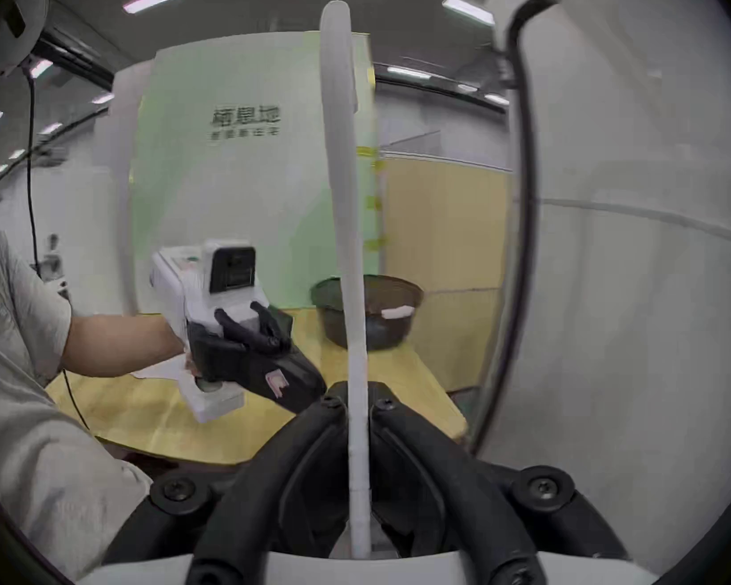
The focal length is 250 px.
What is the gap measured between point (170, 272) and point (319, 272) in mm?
845

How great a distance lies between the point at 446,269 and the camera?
1190 millimetres

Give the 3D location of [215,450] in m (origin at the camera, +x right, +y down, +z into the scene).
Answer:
(-0.287, 0.312, 0.373)

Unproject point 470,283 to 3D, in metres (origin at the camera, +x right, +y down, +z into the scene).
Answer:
(0.540, -0.040, 1.223)

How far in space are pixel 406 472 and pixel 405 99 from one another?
5610 millimetres

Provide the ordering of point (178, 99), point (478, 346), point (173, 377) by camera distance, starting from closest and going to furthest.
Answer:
point (173, 377), point (178, 99), point (478, 346)

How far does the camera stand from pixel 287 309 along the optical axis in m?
1.037

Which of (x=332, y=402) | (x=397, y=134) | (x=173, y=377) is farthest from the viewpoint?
(x=397, y=134)

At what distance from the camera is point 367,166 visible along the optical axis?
3.287 ft

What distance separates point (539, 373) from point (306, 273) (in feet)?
2.989

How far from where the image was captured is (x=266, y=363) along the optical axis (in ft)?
0.558

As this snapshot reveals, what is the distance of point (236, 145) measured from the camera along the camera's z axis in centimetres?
84.4

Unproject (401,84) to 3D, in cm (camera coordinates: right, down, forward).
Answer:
(71.3, -397.6, 371.8)

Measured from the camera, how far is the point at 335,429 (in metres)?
0.080

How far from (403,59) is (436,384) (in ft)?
17.080

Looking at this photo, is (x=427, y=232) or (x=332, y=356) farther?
(x=427, y=232)

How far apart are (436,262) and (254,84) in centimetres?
120.2

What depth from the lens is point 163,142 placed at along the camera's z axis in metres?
0.737

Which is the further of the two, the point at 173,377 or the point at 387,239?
the point at 387,239

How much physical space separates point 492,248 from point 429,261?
35.4 centimetres

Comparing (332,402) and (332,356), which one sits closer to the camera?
(332,402)

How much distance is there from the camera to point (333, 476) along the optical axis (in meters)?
0.075

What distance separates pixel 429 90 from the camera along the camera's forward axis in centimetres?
396.7
